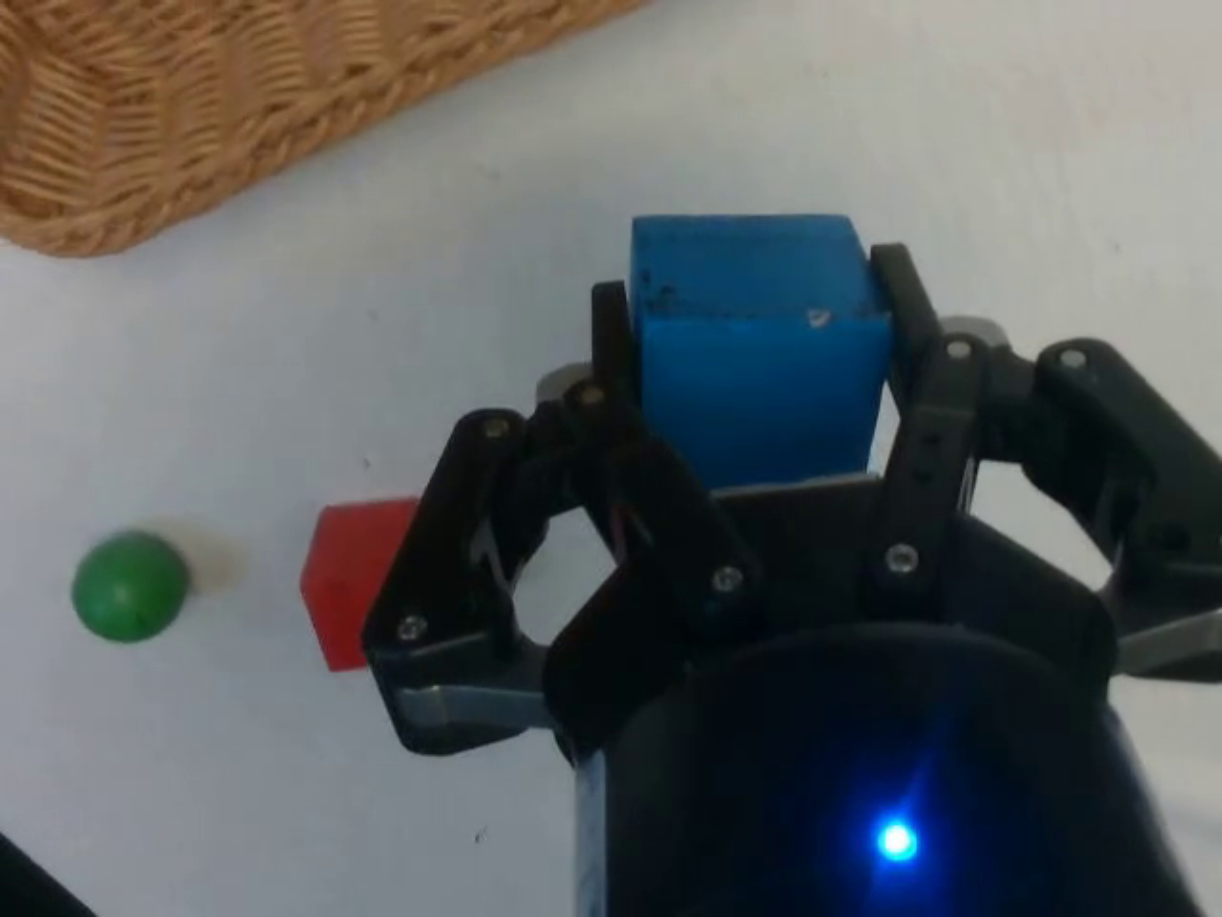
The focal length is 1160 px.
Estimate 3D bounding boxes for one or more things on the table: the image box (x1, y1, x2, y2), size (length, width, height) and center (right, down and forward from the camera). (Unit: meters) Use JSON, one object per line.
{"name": "green ball", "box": [73, 531, 189, 642], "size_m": [0.040, 0.028, 0.042], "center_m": [-0.196, 0.048, 0.484]}

